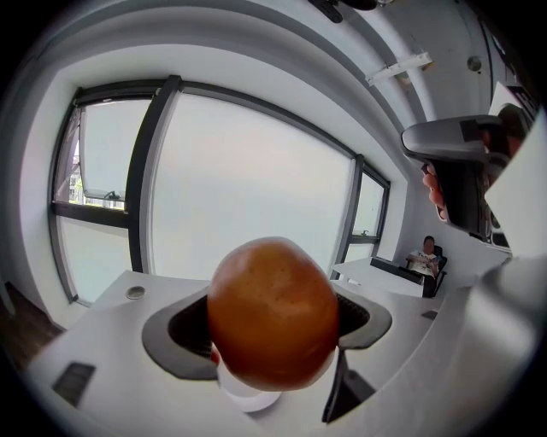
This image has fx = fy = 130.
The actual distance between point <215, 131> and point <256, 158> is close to 31.1 centimeters.
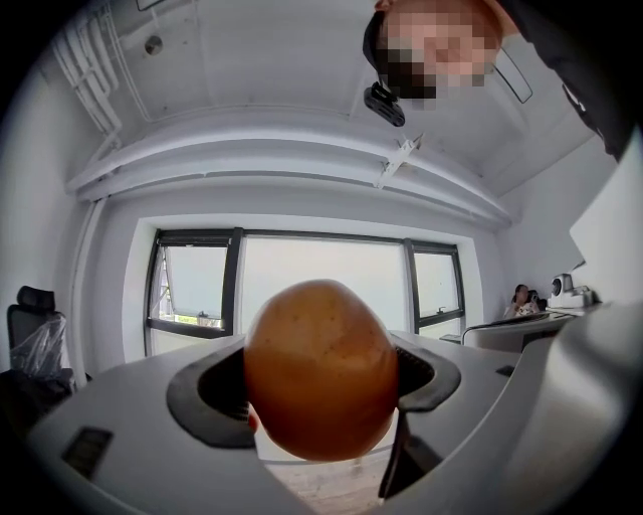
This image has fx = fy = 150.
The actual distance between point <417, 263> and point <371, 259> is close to 55.6 centimeters.
